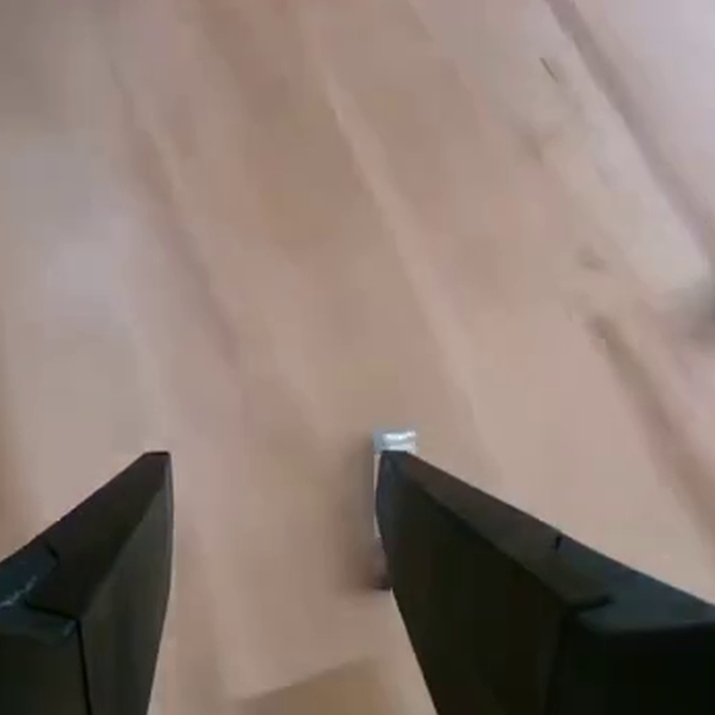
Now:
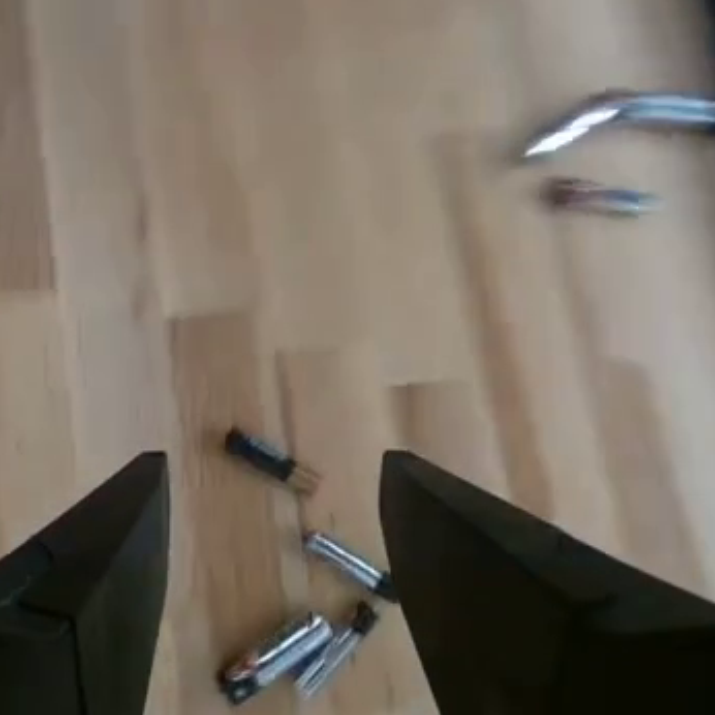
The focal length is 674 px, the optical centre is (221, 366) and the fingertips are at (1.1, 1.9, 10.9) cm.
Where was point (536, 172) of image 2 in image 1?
out of view
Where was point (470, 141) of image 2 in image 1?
[654, 312]
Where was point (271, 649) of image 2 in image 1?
out of view
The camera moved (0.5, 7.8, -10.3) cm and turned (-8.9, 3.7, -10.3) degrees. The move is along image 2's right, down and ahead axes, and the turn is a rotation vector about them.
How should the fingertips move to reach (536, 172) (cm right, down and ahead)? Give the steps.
Match in image 1: out of view, so can't triangulate
Estimated depth ≈ 30.9 cm
Right of the camera = (x - centre x) · depth / focal length = (536 - 221) · 30.9 / 674 = 14.4 cm
Down from the camera = (y - centre y) · depth / focal length = (172 - 366) · 30.9 / 674 = -8.9 cm
Offset = (right, down, depth) - fingertips = (14.4, -8.9, 30.9) - (1.1, 1.9, 10.9) = (13.3, -10.8, 20.0) cm
If I closed now, would that point be between the fingertips? no
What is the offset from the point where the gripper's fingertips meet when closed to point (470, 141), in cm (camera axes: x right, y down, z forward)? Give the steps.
Match in image 1: (654, 312)
Lens distortion: small
With the camera's turn undone = (654, 312) rotated by (8.9, -3.7, 10.3) degrees = (613, 283)
Parallax in x = 613 - 470 = 143 px
Pixels from centre = 613 - 221 = 392 px
Depth = (focal length · move right - pixels from centre · move ahead) / parallax = (674 · 0.5 - 392 · (-10.3)) / 143 = (337 - (-4037.6)) / 143 = 4374.6 / 143 = 30.6 cm
Right of the camera = (x - centre x) · depth / focal length = (470 - 221) · 30.6 / 674 = 11.3 cm
Down from the camera = (y - centre y) · depth / focal length = (141 - 366) · 30.6 / 674 = -10.2 cm
Offset = (right, down, depth) - fingertips = (11.3, -10.2, 30.6) - (1.1, 1.9, 10.9) = (10.2, -12.1, 19.7) cm
If I closed now, would that point be between the fingertips? no
